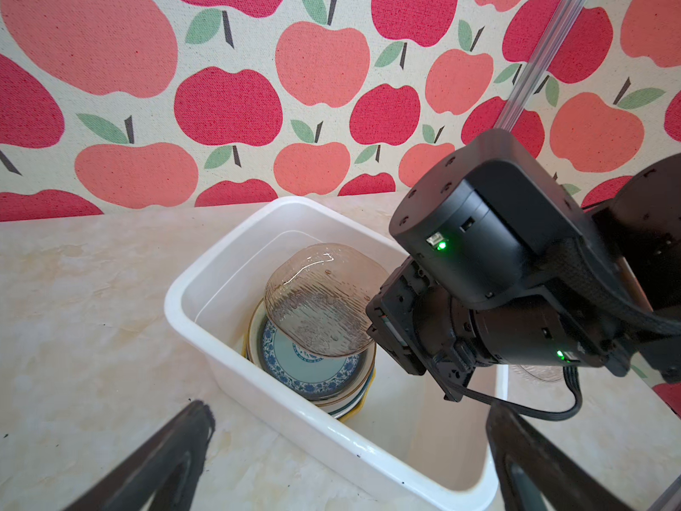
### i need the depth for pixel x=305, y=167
667 mm

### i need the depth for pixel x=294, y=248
443 mm

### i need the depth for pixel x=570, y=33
621 mm

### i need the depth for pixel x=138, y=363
400 mm

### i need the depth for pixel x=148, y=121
493 mm

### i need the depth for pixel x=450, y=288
140 mm

